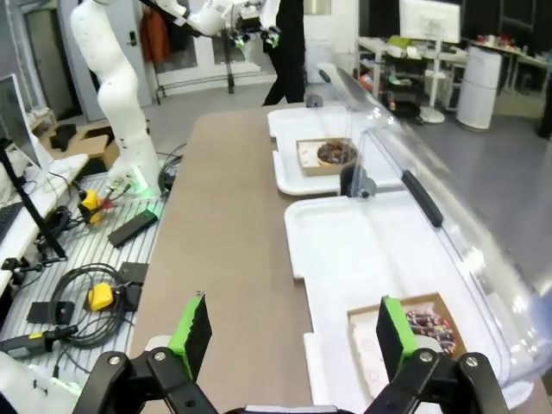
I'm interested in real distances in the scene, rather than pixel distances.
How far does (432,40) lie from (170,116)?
9.537 ft

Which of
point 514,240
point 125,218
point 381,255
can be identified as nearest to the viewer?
point 381,255

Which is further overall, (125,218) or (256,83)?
(256,83)

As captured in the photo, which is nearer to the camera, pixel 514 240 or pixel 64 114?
pixel 514 240

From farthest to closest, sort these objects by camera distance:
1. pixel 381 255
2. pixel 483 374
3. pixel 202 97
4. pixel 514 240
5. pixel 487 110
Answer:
pixel 202 97 > pixel 487 110 > pixel 514 240 > pixel 381 255 > pixel 483 374

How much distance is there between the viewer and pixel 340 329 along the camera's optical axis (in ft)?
1.326

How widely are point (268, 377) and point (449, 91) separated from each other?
366.9cm

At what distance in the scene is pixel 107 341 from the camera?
21.98 inches

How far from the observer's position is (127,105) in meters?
0.765

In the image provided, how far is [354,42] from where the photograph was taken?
345.0cm

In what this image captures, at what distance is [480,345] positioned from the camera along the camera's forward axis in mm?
347

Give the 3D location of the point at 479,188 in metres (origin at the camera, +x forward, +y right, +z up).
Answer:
(2.041, 1.568, 0.201)

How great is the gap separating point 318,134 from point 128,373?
813 millimetres

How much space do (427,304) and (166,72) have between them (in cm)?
414.0

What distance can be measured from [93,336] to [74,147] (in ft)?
7.782

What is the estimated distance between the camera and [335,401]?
32.4cm

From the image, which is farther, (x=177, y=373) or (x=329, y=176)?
(x=329, y=176)

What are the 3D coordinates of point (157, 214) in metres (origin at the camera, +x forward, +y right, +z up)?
(0.873, -0.350, 0.001)

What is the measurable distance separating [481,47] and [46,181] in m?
4.627

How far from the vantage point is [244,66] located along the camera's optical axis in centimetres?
367.2

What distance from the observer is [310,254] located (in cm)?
51.3

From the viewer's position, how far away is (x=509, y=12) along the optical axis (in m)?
2.886

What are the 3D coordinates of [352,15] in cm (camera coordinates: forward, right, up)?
(321.9, 93.6, 246.0)
